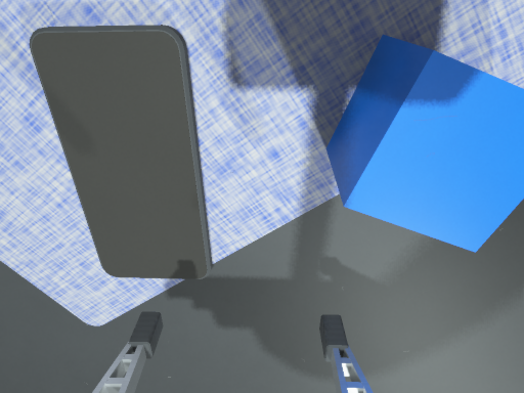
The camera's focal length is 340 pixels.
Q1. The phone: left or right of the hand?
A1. left

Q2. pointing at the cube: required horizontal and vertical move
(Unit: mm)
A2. right 64, then up 84

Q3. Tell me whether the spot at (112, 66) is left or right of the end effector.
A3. left

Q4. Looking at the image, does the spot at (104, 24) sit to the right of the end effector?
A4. nope

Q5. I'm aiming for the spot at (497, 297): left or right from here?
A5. right

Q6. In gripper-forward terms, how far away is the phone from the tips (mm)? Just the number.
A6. 49

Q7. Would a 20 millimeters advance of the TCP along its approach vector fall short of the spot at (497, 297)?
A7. yep

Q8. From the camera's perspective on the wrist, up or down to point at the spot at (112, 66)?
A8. up

